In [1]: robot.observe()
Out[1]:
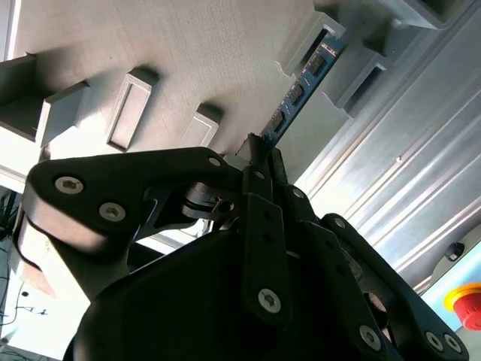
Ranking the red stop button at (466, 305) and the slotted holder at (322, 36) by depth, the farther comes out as the red stop button.
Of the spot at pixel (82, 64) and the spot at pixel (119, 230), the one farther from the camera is the spot at pixel (82, 64).
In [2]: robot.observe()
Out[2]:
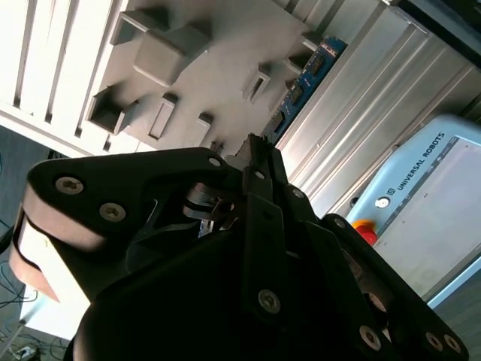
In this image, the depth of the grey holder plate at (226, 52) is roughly 12.6 in.
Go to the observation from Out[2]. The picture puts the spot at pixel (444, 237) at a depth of 16.4 in.
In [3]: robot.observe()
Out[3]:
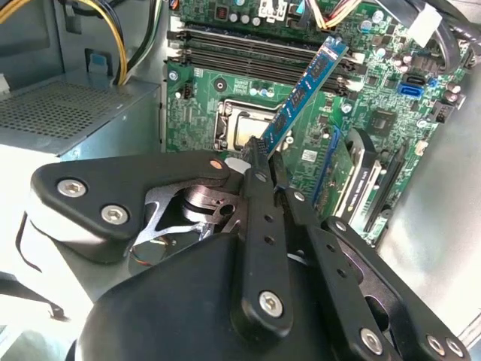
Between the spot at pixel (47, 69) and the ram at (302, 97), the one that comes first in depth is the ram at (302, 97).
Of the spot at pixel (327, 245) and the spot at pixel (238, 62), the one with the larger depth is the spot at pixel (238, 62).
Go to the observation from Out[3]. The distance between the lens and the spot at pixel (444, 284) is 8.6 in.
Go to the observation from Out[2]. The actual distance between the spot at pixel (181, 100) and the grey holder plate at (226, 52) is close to 3.0 in.
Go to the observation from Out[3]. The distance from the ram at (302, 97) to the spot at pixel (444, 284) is 7.1 in.
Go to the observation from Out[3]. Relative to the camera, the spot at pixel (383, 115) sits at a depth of 10.2 in.
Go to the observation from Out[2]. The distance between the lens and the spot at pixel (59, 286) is 2.9 in.
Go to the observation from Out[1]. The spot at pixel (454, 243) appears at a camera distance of 9.6 in.
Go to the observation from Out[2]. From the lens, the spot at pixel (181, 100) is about 13.7 in away.
